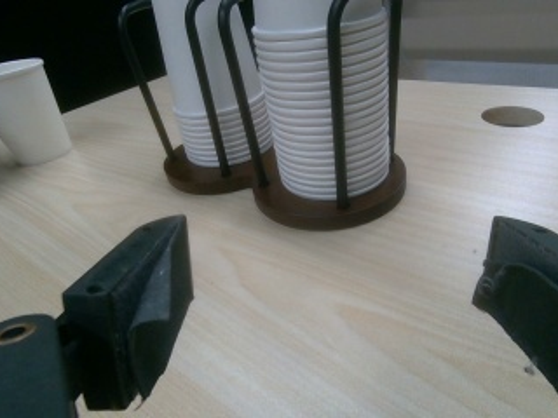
Q: What is the depth value of the lone cup at x=14, y=108?
A: approximately 36.6 cm
Q: Next, the distance between point x=309, y=289 and point x=143, y=115.
A: approximately 37.0 cm
Q: Next, the distance between the lone cup at x=14, y=108 and point x=201, y=77.
A: approximately 22.9 cm
Q: For this image, determine the depth of point x=278, y=232.
A: approximately 23.9 cm
Q: Which one is deeper in the image, the dark wooden cup holder at x=328, y=204 or point x=410, y=141?
A: point x=410, y=141
